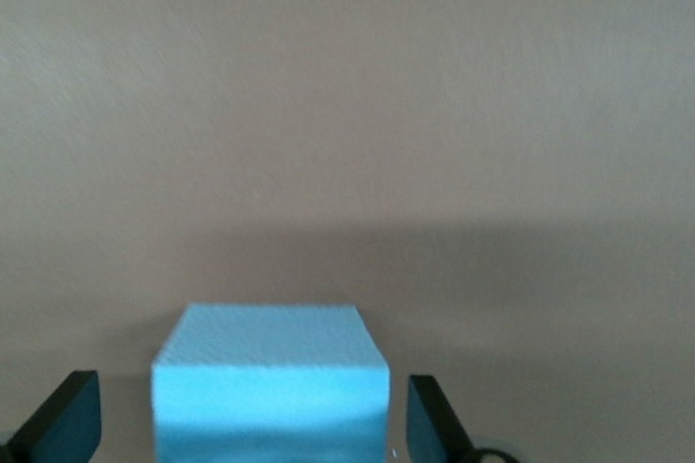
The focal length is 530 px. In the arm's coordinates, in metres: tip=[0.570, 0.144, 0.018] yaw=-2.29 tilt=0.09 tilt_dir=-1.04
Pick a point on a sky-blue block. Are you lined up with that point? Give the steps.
Sky-blue block: at (267, 410)
Going straight down, the gripper lands at: (258, 386)
Error right in the image ~ 0.003 m
Error up in the image ~ 0.007 m, ignoring height (the point only appears below the landing spot because of the viewpoint)
Image right, in the arm's axes = (cos(yaw), sin(yaw)) = (cos(-2.29), sin(-2.29)) = (-0.659, -0.752)
Image up, in the arm's axes = (-sin(yaw), cos(yaw)) = (0.752, -0.659)
Move = error right * image right + error up * image up = 0.003 * (-0.659, -0.752) + 0.007 * (0.752, -0.659) = (0.003, -0.007) m
Target = tip + move = (0.570, 0.144) + (0.003, -0.007) = (0.573, 0.137) m
Length of the move = sqrt(0.003**2 + (-0.007)**2) = 0.008 m
Lined up (within 0.02 m)? 0.008 < 0.02, so yes
